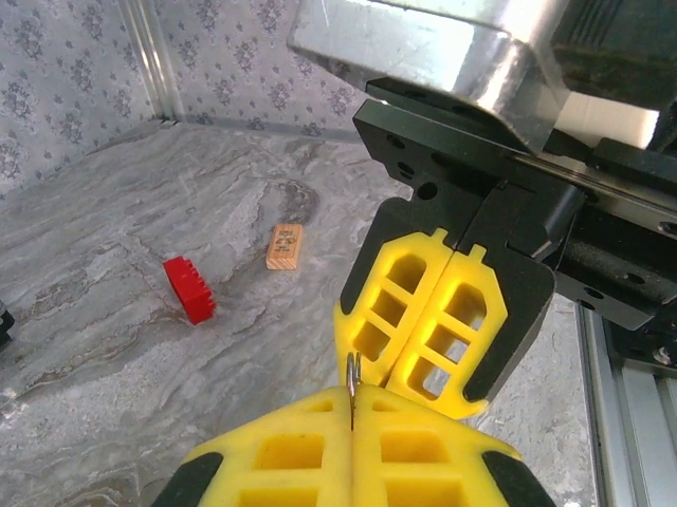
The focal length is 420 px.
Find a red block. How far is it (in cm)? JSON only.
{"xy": [188, 285], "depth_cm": 36.8}
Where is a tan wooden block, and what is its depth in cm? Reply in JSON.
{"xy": [288, 235], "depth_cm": 44.7}
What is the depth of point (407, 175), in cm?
14.0
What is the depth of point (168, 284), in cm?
41.5
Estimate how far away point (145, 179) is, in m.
0.587
